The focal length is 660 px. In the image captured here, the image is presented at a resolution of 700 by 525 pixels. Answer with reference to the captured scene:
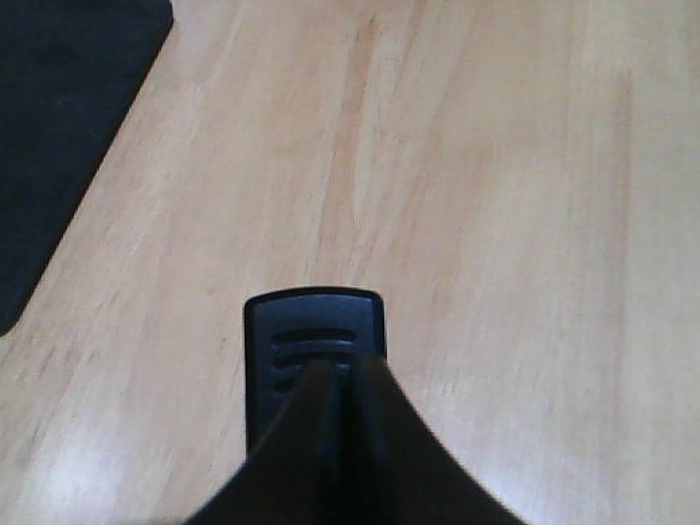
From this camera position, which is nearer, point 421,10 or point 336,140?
point 336,140

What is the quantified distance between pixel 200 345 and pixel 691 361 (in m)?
0.167

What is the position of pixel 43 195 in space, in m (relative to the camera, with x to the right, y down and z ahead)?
(-0.116, -0.025, 0.252)

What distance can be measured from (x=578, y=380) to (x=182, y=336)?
0.448ft

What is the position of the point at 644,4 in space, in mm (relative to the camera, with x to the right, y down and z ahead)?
(133, -117, 301)

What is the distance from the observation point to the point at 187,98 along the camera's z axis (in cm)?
27.9

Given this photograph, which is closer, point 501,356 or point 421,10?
point 501,356

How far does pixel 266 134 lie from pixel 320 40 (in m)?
0.055

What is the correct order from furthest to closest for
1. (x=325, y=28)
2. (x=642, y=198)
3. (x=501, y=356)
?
1. (x=325, y=28)
2. (x=642, y=198)
3. (x=501, y=356)

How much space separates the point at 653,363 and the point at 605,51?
0.139 metres

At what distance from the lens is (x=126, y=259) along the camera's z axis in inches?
9.68

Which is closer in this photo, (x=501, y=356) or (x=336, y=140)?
(x=501, y=356)

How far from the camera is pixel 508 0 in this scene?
0.302 meters

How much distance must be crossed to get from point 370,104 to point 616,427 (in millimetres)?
155

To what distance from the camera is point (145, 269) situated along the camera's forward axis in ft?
0.801

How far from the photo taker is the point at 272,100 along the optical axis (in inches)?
10.99

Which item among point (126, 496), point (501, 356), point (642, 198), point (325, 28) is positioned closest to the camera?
point (126, 496)

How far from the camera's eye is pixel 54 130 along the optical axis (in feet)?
0.868

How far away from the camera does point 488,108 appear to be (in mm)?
278

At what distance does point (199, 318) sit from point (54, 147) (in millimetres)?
95

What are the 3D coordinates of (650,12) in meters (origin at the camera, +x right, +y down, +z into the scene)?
(0.135, -0.112, 0.298)

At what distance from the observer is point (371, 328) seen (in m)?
0.137

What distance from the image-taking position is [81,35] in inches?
11.29
